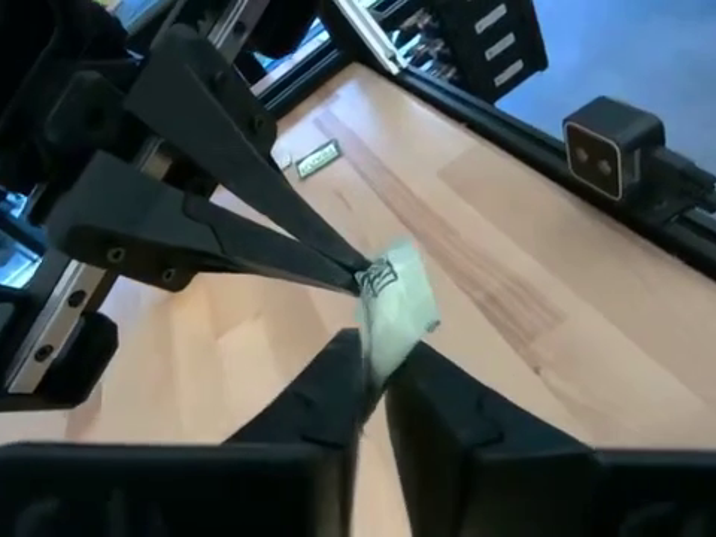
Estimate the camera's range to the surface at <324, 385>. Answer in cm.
7.8 cm.
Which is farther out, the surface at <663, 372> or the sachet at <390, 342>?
The surface at <663, 372>.
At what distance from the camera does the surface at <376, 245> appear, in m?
0.393 m.
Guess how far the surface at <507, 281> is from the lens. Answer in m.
0.310 m.
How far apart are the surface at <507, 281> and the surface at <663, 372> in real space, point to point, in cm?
9.8 cm.
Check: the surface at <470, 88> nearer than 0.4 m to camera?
Nope.
